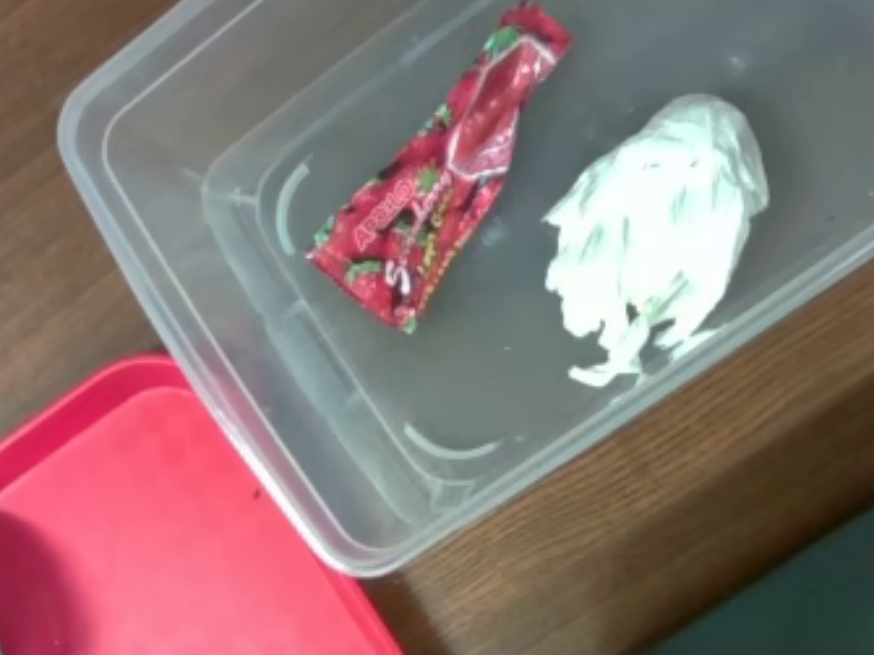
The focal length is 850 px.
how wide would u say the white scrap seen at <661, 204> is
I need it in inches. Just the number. 3.7
